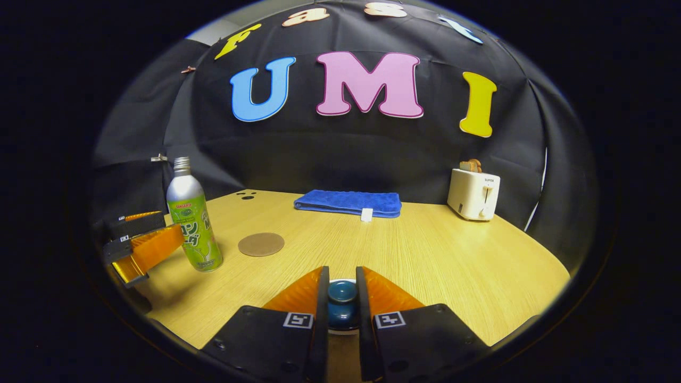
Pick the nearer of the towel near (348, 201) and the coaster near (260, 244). The coaster.
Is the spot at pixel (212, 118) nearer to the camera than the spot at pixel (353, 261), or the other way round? The spot at pixel (353, 261).
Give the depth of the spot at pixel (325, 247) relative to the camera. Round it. About 0.34m.
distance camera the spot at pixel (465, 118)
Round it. About 0.46m.
